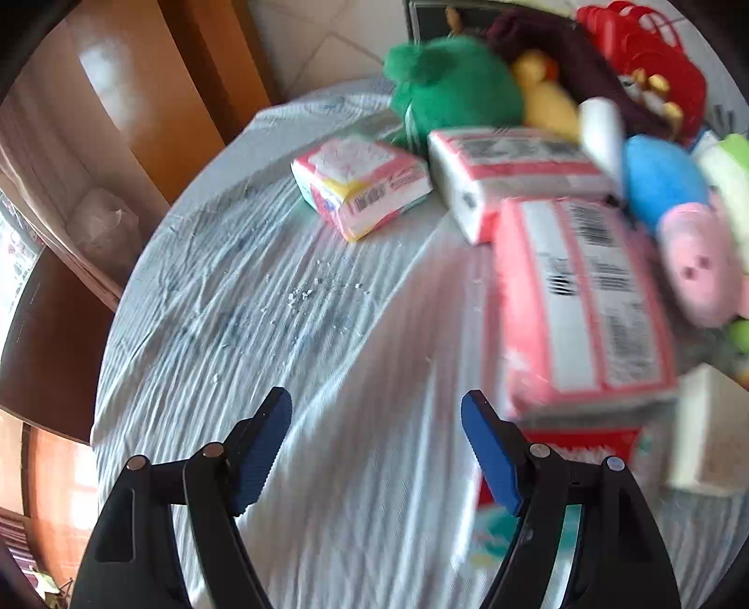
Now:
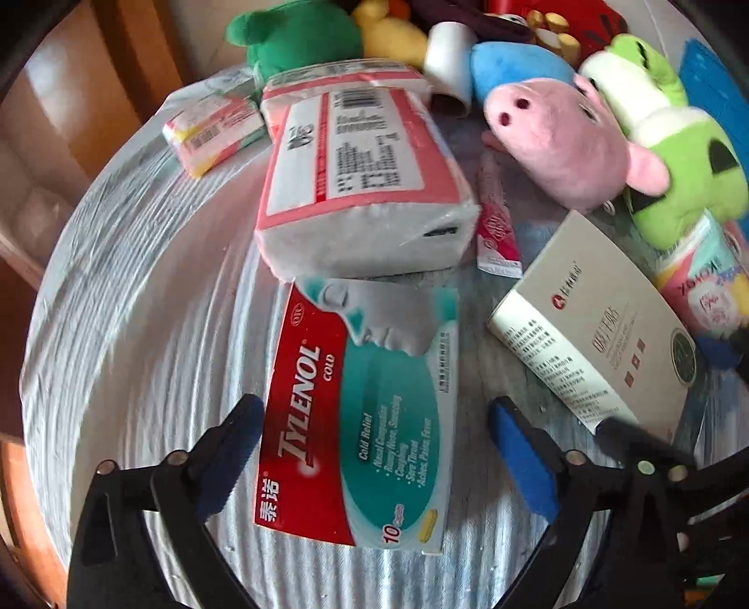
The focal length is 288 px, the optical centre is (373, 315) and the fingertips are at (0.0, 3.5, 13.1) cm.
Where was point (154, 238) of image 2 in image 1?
[308, 316]
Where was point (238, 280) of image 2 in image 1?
[453, 402]
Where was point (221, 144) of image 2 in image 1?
[386, 207]
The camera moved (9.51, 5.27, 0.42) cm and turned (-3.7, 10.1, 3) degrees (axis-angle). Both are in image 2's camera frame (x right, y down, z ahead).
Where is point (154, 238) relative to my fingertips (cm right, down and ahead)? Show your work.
Same point in image 1: (308, 316)
Lens distortion: too large to triangulate
Estimated depth ~ 16.9 cm
Right of the camera ~ -17.0 cm
Down from the camera ~ -6.0 cm
Offset = (right, down, depth) - fingertips = (-17.0, -6.0, 16.9) - (0.0, 3.5, 13.1) = (-17.0, -9.5, 3.8) cm
If I closed now, would that point be between the fingertips? no
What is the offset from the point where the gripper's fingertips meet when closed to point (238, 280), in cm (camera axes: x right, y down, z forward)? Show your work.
Same point in image 1: (453, 402)
Lens distortion: too large to triangulate
Estimated depth ~ 15.1 cm
Right of the camera ~ -7.7 cm
Down from the camera ~ -2.0 cm
Offset = (right, down, depth) - fingertips = (-7.7, -2.0, 15.1) - (0.0, 3.5, 13.1) = (-7.7, -5.5, 2.0) cm
If I closed now, would that point be between the fingertips? no
